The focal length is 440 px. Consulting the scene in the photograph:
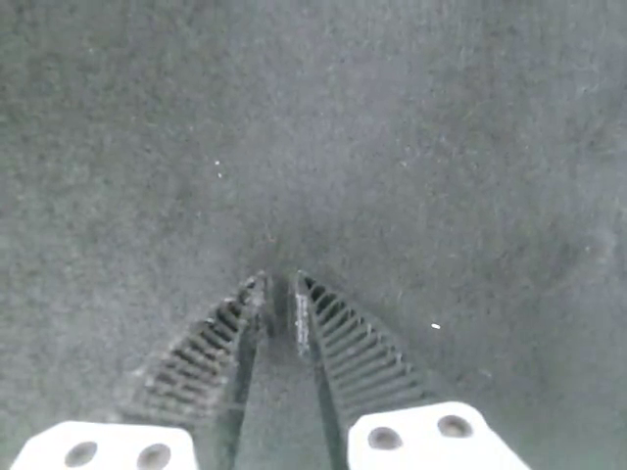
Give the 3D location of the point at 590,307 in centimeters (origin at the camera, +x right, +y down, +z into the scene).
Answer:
(8.9, 2.5, 14.1)

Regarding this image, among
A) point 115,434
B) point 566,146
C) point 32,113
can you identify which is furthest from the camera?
point 566,146

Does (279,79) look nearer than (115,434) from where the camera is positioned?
No

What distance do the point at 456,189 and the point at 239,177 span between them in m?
0.063

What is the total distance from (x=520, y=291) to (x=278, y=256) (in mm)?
75

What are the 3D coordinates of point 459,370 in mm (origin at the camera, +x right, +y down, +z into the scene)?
(47, 43, 137)

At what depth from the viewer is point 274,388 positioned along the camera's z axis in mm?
129

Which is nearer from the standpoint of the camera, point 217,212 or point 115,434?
point 115,434

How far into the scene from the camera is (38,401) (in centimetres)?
12.1

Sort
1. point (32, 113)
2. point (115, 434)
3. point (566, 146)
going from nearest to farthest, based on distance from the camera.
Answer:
point (115, 434) < point (32, 113) < point (566, 146)

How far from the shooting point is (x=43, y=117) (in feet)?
0.374

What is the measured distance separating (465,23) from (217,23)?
2.70 inches

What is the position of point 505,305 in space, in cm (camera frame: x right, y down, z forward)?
(6.0, 2.3, 13.7)

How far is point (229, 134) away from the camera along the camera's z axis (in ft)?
0.395

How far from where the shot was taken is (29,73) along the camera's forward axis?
4.43 inches

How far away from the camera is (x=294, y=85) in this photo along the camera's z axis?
0.398 feet

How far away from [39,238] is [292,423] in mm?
86

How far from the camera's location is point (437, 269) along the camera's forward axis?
0.435 feet

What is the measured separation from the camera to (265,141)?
122 millimetres

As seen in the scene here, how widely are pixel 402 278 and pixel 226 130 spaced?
6.5 cm

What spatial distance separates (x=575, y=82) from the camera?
132 millimetres

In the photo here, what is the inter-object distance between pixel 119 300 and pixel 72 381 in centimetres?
2.6
